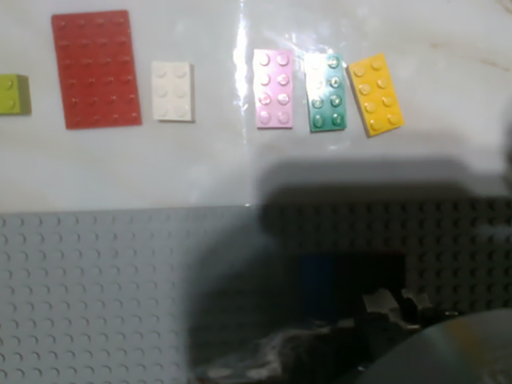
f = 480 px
If a tool must reach the pink brick near (273, 62) from the side facing the orange-yellow block near (368, 70), is that right or left, from the camera's view?
(a) right
(b) left

(a)

Trimming the image from the top edge downward, which of the grey baseplate or the orange-yellow block near (368, 70) stays visible longer?
(a) the orange-yellow block
(b) the grey baseplate

(b)

When shrinking the frame from the right edge only, which survives the crop longest, the pink brick near (273, 62) or the grey baseplate?
(a) the grey baseplate
(b) the pink brick

(a)

If the picture were flipped upside down, would the orange-yellow block near (368, 70) be above the grey baseplate?
(a) no
(b) yes

(a)

If this shot were displayed mirrored, like a selfie preview, is the grey baseplate on the right or left of the orange-yellow block near (368, 70)?
(a) right
(b) left

(a)

